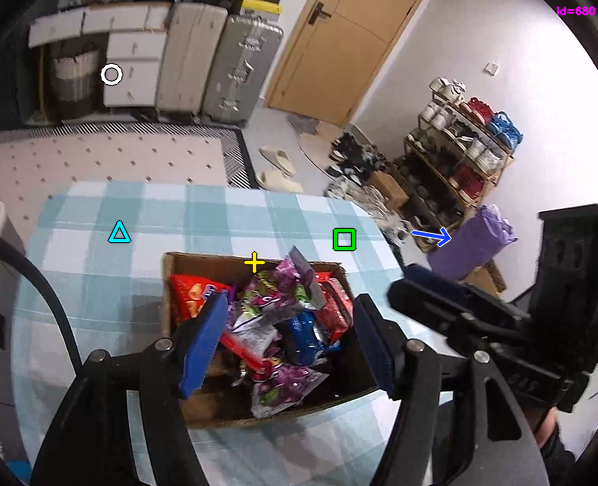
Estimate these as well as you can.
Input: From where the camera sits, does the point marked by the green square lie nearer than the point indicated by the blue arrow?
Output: yep
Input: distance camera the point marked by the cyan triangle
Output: 29.7 cm
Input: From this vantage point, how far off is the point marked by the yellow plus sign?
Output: 25.5 cm
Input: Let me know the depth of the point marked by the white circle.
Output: 81.0 cm
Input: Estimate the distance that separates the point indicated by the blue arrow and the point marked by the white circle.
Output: 226.8 cm
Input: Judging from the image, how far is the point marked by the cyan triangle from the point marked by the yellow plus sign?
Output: 23.1 cm
